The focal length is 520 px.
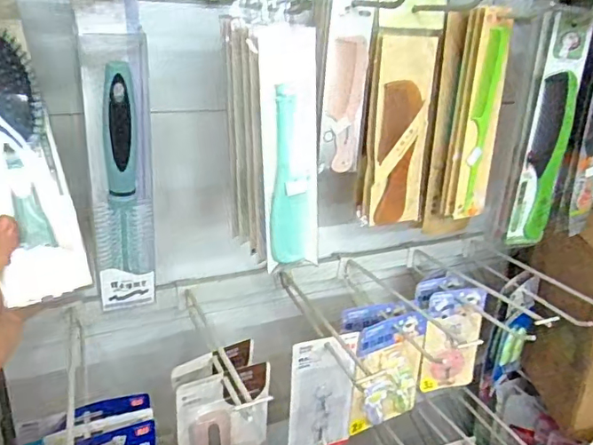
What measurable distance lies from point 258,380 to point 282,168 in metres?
0.271

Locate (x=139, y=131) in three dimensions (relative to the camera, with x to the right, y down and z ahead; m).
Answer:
(-0.128, -0.075, 0.429)

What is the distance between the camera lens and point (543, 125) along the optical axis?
1.920 feet

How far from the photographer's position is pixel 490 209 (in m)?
0.646

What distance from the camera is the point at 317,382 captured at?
678 mm

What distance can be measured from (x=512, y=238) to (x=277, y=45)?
0.381 metres

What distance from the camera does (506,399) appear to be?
3.160 ft

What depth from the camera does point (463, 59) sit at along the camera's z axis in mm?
582

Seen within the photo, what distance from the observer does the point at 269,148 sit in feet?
1.553

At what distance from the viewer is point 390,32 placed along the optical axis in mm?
569

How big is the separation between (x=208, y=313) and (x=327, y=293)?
0.188 metres

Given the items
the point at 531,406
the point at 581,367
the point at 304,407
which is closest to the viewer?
the point at 304,407

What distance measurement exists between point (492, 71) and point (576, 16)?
10.5 centimetres

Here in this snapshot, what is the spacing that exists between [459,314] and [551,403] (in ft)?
0.753

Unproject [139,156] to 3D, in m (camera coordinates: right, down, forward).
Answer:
(-0.130, -0.055, 0.438)

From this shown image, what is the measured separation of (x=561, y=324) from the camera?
78.9cm

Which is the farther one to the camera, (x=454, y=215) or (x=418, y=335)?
(x=418, y=335)

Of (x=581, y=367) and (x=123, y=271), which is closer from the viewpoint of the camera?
(x=123, y=271)

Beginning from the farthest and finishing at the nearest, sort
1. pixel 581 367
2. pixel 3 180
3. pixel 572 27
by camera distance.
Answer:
pixel 581 367 > pixel 572 27 > pixel 3 180

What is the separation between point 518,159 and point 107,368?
60.3 centimetres

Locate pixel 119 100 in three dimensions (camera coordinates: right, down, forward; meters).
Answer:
(-0.135, -0.093, 0.399)

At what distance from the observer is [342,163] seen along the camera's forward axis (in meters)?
0.568
